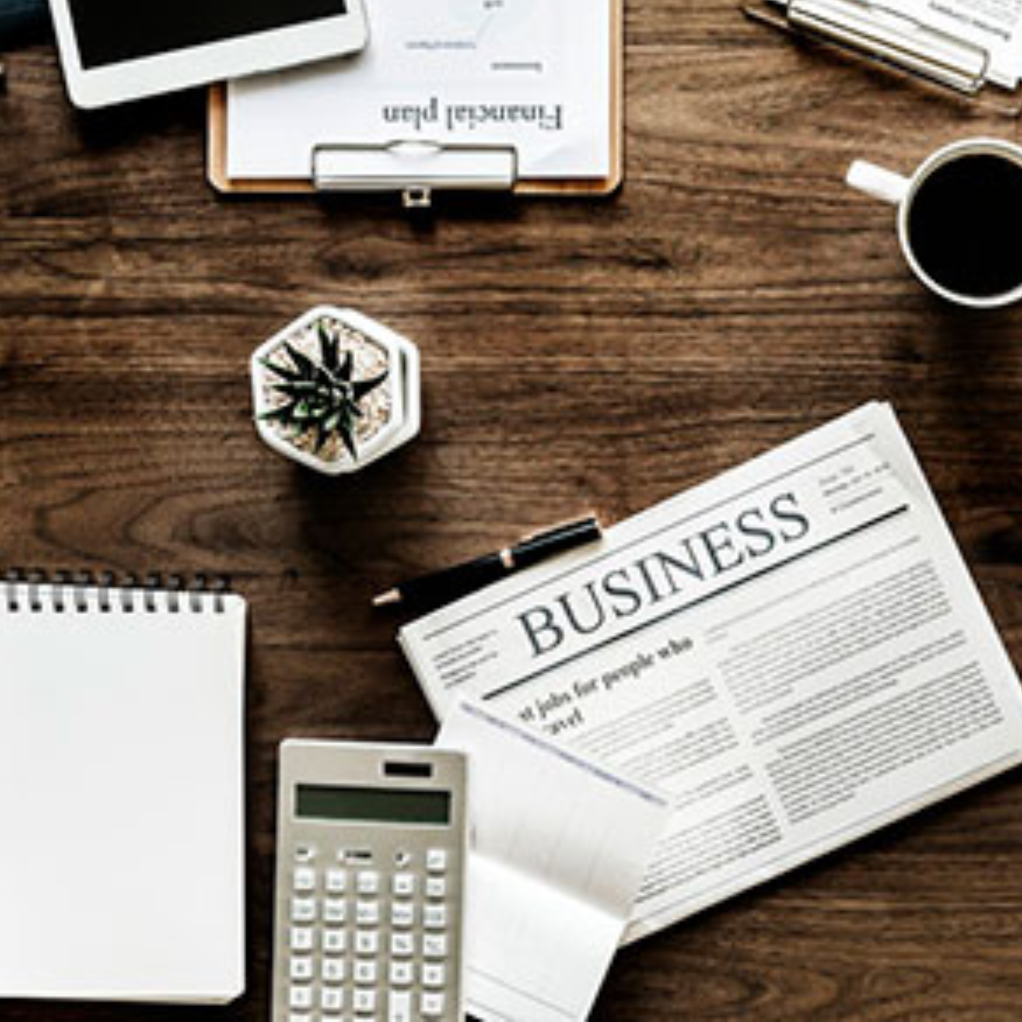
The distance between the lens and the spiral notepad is 1.64 m.
